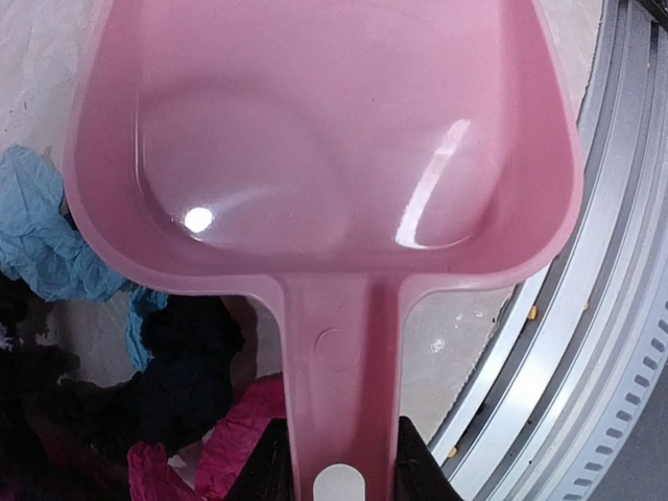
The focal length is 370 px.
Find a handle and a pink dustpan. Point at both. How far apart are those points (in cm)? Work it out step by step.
Handle: at (341, 333), depth ≈ 7.5 cm
Pink dustpan: at (335, 162), depth ≈ 12.1 cm
Difference in the image plane ≈ 4.7 cm
Depth difference = 12.1 - 7.5 = 4.6 cm
Distance = sqrt(difference in the image plane^2 + depth difference^2) = sqrt(4.7^2 + 4.6^2) = 6.6 cm
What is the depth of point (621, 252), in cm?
13.9
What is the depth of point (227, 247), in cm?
11.5
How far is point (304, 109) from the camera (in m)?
0.12
